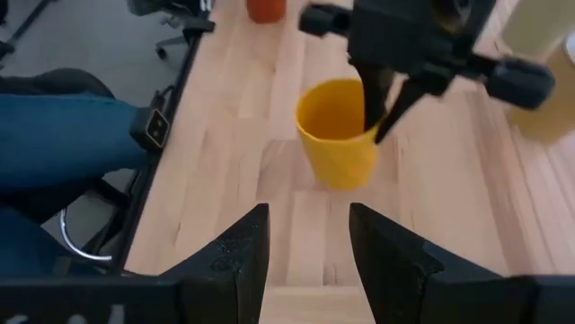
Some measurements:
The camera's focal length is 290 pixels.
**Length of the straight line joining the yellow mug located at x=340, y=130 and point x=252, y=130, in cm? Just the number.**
15.5

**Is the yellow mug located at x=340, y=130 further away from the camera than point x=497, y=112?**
no

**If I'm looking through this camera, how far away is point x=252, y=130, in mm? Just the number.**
441

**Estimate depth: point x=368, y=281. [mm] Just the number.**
88

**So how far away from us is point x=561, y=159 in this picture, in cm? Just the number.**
38.5

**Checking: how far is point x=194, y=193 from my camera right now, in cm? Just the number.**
39.5

